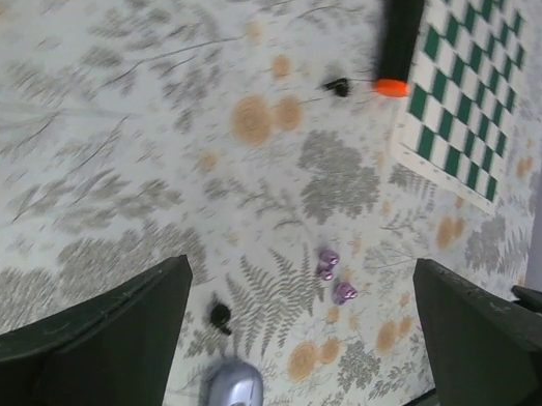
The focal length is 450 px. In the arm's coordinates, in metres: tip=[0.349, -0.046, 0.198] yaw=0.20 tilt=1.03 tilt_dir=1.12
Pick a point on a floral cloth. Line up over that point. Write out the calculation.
Floral cloth: pixel (107, 129)
Spot straight below the gripper: (90, 215)
Offset right in the picture ≈ 0.013 m
Offset up in the picture ≈ 0.054 m
Picture right, in the arm's axes = (cos(yaw), sin(yaw)) = (cos(0.20), sin(0.20)) = (0.980, 0.199)
Picture up, in the arm's axes = (-sin(yaw), cos(yaw)) = (-0.199, 0.980)
Move = offset right × picture right + offset up × picture up = 0.013 × (0.980, 0.199) + 0.054 × (-0.199, 0.980) = (0.002, 0.056) m
Target = tip + move = (0.349, -0.046) + (0.002, 0.056) = (0.351, 0.010) m
Length of the move = √(0.002² + 0.056²) = 0.056 m
Lined up to begin with (within 0.02 m)? 0.056 ≥ 0.02, so no
